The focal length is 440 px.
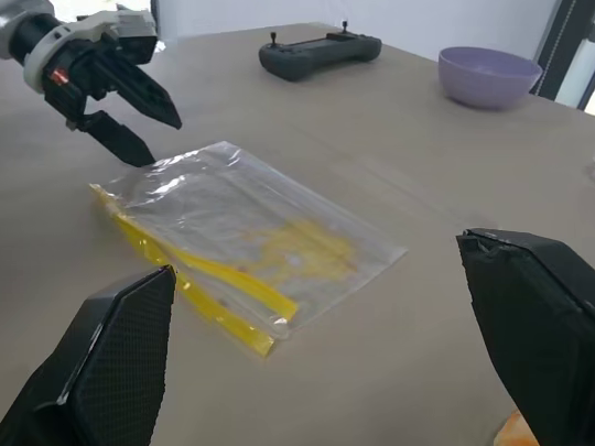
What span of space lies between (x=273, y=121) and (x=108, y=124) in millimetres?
177

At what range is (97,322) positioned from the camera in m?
0.070

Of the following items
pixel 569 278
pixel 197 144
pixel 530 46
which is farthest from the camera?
pixel 530 46

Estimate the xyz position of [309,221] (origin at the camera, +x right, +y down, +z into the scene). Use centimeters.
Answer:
(0.9, -0.1, 33.7)

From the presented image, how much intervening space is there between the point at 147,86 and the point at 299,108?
8.45 inches

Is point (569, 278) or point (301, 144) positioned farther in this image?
point (301, 144)

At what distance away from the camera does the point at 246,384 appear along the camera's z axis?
0.723 ft

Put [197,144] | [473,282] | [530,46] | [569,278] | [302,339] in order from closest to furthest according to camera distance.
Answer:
[569,278]
[473,282]
[302,339]
[197,144]
[530,46]

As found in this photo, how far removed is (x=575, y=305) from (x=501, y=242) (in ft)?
0.067

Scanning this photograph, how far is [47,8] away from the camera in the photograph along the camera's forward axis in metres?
0.339

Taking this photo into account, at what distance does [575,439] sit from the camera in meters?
0.066

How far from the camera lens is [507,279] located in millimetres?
80

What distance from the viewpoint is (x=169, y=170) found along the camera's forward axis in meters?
0.361

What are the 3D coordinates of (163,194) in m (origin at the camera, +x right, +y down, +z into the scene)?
(-0.103, -0.022, 0.334)

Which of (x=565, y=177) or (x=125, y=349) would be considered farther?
(x=565, y=177)

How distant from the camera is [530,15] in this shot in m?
0.802

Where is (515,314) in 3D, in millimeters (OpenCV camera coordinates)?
(38, 16, 77)

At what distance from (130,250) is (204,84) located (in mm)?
304

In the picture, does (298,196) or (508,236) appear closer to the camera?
(508,236)

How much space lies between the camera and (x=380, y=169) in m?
0.419

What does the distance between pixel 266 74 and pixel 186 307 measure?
1.357ft

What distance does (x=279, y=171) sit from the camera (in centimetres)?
38.6

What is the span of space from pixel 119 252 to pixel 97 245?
0.016m
